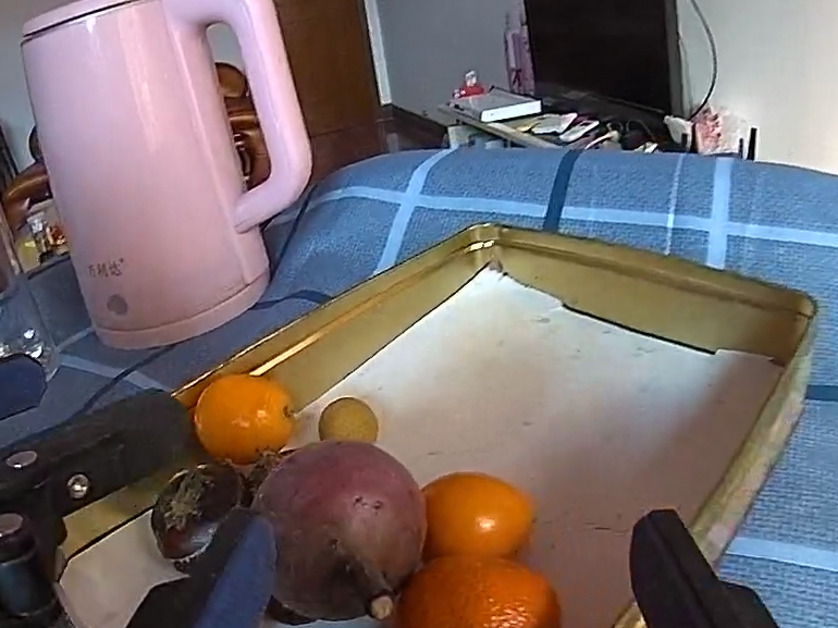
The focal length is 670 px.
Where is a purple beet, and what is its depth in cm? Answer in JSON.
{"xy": [346, 541], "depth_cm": 16.3}
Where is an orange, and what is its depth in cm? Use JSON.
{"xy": [243, 416], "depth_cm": 24.9}
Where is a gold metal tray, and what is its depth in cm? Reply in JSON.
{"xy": [779, 392], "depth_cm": 21.3}
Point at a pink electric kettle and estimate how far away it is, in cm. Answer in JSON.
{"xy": [164, 163], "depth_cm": 36.9}
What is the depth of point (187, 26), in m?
0.347
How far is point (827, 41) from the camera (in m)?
1.234
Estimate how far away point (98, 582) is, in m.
0.222
